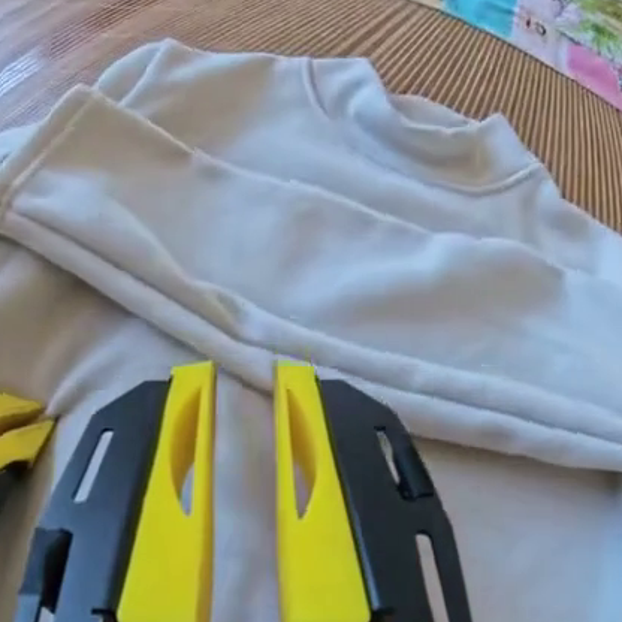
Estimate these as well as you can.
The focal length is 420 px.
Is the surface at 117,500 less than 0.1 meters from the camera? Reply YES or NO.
YES.
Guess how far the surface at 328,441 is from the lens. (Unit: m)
Approx. 0.092 meters.
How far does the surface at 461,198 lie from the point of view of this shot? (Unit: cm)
Approx. 28.3 centimeters.
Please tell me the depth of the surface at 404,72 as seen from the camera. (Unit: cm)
Approx. 39.6 centimeters.
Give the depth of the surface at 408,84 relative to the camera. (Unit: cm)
Approx. 38.3 centimeters.
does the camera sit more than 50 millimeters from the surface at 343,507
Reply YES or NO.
YES.
